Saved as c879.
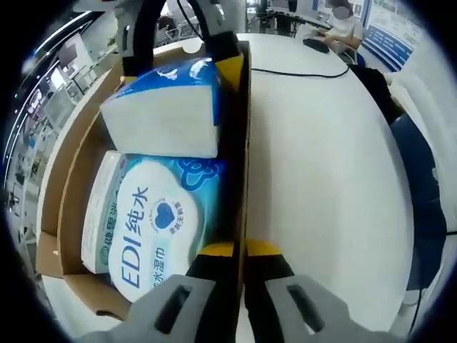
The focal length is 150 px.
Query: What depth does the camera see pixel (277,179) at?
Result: 15.4 centimetres
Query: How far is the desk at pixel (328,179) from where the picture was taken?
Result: 15.1 centimetres
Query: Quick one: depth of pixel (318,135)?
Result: 17.6 centimetres
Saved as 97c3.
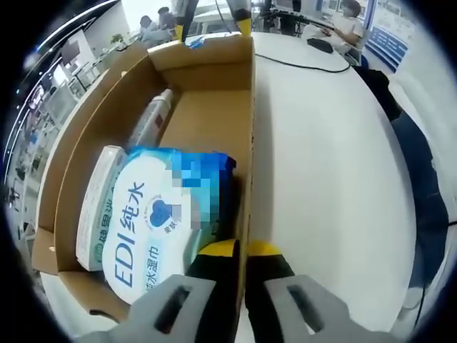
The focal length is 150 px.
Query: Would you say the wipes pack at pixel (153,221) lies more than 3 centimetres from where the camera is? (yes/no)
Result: Yes
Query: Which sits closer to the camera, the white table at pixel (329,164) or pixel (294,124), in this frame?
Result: The white table at pixel (329,164)
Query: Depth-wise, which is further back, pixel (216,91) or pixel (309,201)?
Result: Pixel (216,91)
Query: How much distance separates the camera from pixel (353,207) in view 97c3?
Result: 13.2 centimetres
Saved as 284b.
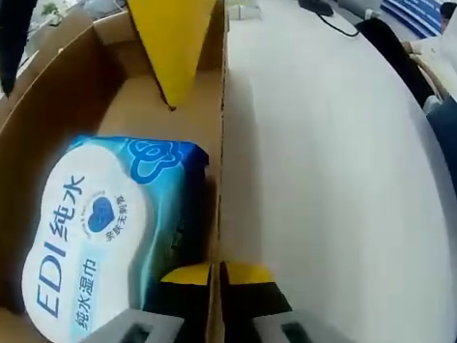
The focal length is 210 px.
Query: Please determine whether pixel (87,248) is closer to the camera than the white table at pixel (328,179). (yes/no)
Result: Yes
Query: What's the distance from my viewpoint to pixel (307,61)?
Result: 23.6 centimetres
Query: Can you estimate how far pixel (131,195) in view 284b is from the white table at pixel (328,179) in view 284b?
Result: 14.3 centimetres
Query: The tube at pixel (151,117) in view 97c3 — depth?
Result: 15.3 centimetres
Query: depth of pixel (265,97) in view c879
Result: 20.8 centimetres
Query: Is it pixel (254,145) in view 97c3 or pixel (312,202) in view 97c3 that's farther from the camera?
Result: Pixel (254,145) in view 97c3
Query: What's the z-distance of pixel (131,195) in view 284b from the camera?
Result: 7.8 centimetres
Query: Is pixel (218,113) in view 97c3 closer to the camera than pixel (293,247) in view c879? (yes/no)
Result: No
